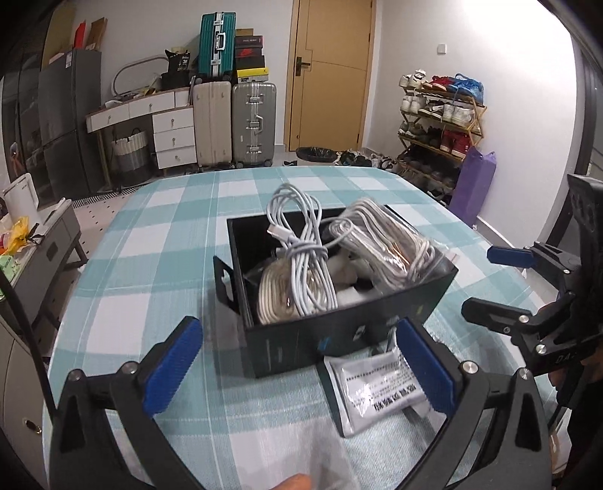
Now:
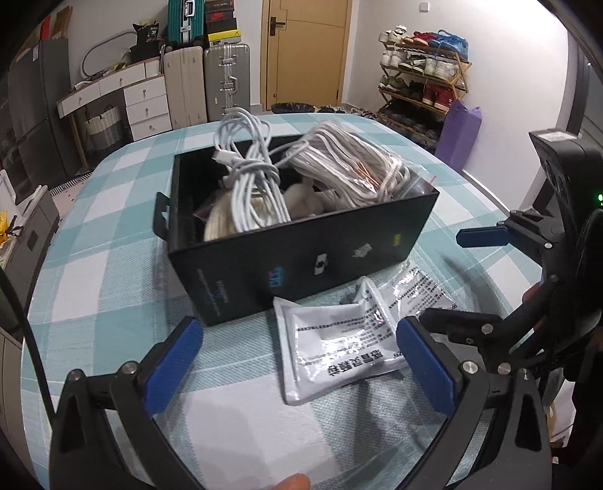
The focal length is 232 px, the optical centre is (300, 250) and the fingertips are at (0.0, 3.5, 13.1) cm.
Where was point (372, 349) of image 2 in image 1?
[407, 384]
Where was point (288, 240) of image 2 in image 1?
[340, 319]
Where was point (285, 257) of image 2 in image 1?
[333, 330]
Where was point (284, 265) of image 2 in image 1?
[332, 335]
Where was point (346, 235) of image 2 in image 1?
[381, 311]
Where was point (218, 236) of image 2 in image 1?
[271, 304]
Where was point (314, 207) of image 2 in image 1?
[350, 276]
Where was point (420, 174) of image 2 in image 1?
[444, 253]
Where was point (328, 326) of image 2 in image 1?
[370, 373]
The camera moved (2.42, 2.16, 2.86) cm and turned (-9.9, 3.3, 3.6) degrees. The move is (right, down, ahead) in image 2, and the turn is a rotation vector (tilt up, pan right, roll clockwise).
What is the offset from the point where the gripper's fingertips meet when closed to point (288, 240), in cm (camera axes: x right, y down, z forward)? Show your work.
Same point in image 1: (340, 319)
Lens distortion: small
With the camera's turn undone = (340, 319) rotated by (9.9, -3.3, -3.6) degrees = (328, 275)
Disparity in x = 328 - 288 = 40 px
Pixels from centre = 328 - 300 = 28 px
Depth = (focal length · move right - pixels from centre · move ahead) / disparity = (232 · 2.42 - 28 · 2.86) / 40 = (561.44 - 80.08) / 40 = 481.36 / 40 = 12.0 cm
Right of the camera = (x - centre x) · depth / focal length = (288 - 300) · 12.0 / 232 = -0.6 cm
Down from the camera = (y - centre y) · depth / focal length = (240 - 250) · 12.0 / 232 = -0.5 cm
Offset = (right, down, depth) - fingertips = (-0.6, -0.5, 12.0) - (0.0, 3.5, 13.1) = (-0.6, -4.0, -1.1) cm
Is that point where the fingertips would close? no
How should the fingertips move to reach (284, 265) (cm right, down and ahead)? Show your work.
Same point in image 1: (332, 335)
Lens distortion: small
With the camera's turn undone = (332, 335) rotated by (9.9, -3.3, -3.6) degrees = (321, 290)
Disparity in x = 321 - 284 = 37 px
Pixels from centre = 321 - 300 = 21 px
Depth = (focal length · move right - pixels from centre · move ahead) / disparity = (232 · 2.42 - 21 · 2.86) / 37 = (561.44 - 60.06) / 37 = 501.38 / 37 = 13.6 cm
Right of the camera = (x - centre x) · depth / focal length = (284 - 300) · 13.6 / 232 = -0.9 cm
Down from the camera = (y - centre y) · depth / focal length = (265 - 250) · 13.6 / 232 = 0.9 cm
Offset = (right, down, depth) - fingertips = (-0.9, 0.9, 13.6) - (0.0, 3.5, 13.1) = (-0.9, -2.6, 0.5) cm
Is that point where the fingertips would close? no
